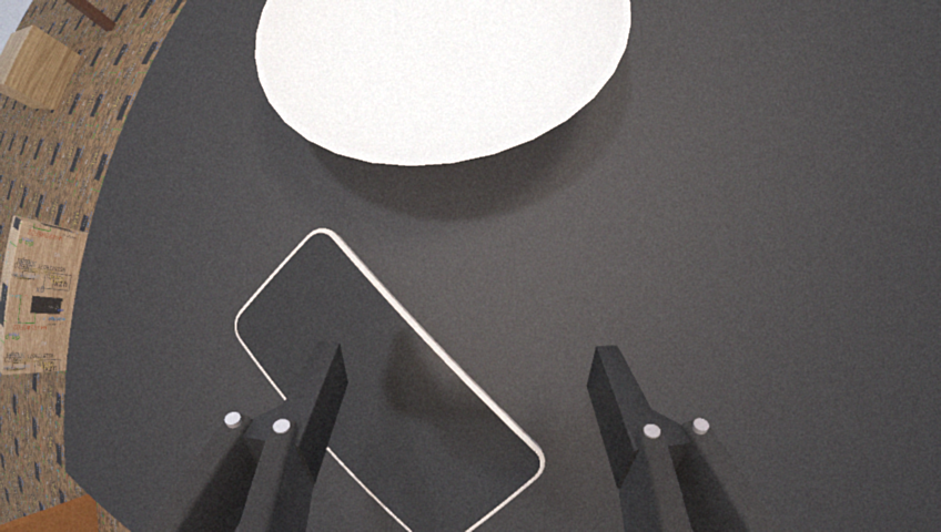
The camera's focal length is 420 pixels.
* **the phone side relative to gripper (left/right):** left
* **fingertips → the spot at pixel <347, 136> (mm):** 109
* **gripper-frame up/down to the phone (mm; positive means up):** -41
